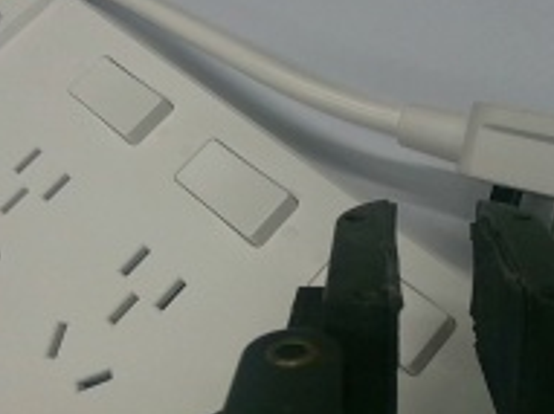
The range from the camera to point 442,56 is 18 cm.
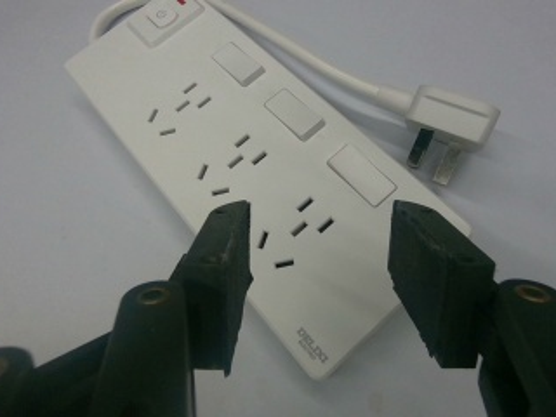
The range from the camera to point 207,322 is 7 cm.
